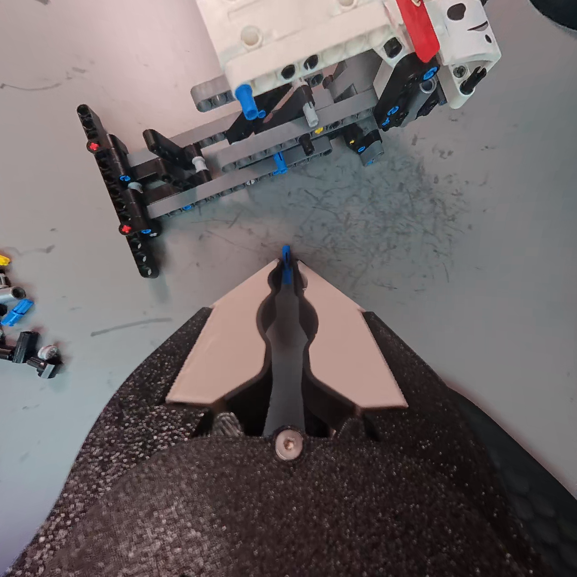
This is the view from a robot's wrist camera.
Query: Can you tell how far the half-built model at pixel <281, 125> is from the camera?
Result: The camera is 11.6 centimeters from the half-built model at pixel <281, 125>.
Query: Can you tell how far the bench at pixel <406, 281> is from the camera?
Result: The camera is 16.4 centimeters from the bench at pixel <406, 281>.
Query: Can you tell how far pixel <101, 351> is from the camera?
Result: The camera is 14.0 centimeters from pixel <101, 351>.
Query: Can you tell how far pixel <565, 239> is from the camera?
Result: The camera is 17.9 centimeters from pixel <565, 239>.
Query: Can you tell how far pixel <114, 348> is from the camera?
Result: The camera is 14.1 centimeters from pixel <114, 348>.
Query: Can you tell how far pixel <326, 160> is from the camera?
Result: The camera is 16.2 centimeters from pixel <326, 160>.
